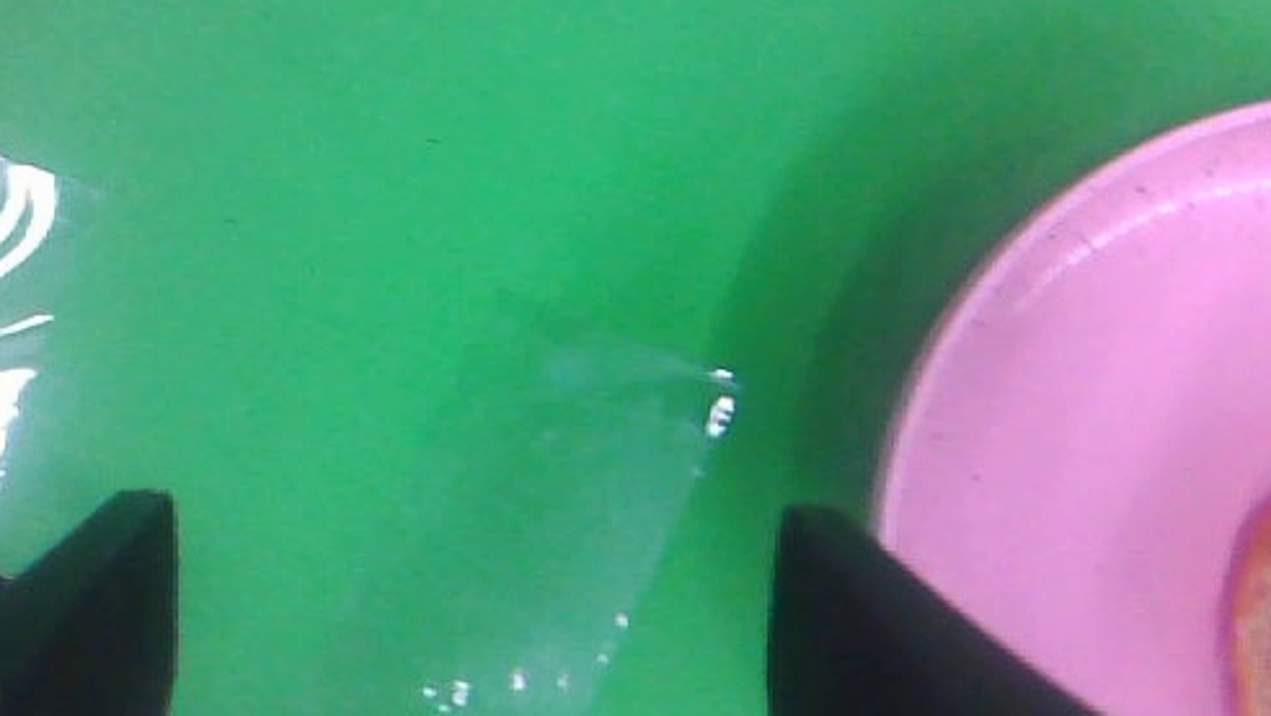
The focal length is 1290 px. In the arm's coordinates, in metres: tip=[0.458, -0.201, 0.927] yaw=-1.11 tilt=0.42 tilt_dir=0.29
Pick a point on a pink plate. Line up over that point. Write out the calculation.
Pink plate: pixel (1109, 461)
Where the gripper would land: (419, 439)
Offset right in the image ≈ 0.148 m
Offset up in the image ≈ -0.004 m
Image right, in the arm's axes = (cos(yaw), sin(yaw)) = (cos(-1.11), sin(-1.11)) = (0.445, -0.896)
Image up, in the arm's axes = (-sin(yaw), cos(yaw)) = (0.896, 0.445)
Move = offset right × image right + offset up × image up = 0.148 × (0.445, -0.896) + (-0.004) × (0.896, 0.445) = (0.062, -0.134) m
Goal = tip + move = (0.458, -0.201) + (0.062, -0.134) = (0.520, -0.335) m
Length of the move = √(0.062² + (-0.134)²) = 0.148 m
Lined up before the move (within 0.02 m)? 0.148 ≥ 0.02, so no
